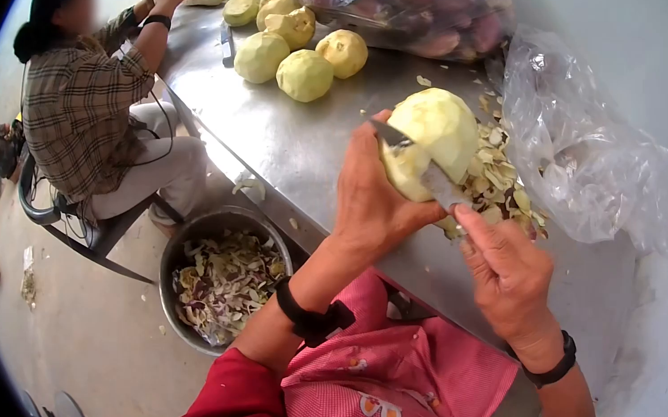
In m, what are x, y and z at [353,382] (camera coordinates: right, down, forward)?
(0.018, 0.266, 0.359)

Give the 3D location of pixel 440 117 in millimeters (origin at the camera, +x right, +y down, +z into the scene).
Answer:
(89, -78, 213)

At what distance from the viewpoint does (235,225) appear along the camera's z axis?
119.1 centimetres

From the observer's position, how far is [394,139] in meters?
0.206

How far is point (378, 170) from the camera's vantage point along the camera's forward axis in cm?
23.3

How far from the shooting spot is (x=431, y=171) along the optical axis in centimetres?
20.7

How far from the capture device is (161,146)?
660mm

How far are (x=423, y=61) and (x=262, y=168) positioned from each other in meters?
0.414

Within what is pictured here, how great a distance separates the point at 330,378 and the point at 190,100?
0.520 metres

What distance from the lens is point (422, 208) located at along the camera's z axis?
24.0 centimetres

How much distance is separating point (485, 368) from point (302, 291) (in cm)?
38.2

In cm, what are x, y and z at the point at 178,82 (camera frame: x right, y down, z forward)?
(-32.9, -24.4, 45.0)

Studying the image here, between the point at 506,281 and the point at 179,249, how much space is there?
3.870ft

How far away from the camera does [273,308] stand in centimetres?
28.0

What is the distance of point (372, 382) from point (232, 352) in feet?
0.754

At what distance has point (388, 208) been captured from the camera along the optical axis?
240 millimetres

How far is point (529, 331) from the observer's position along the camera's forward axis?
6.77 inches

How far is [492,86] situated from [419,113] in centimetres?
37.2
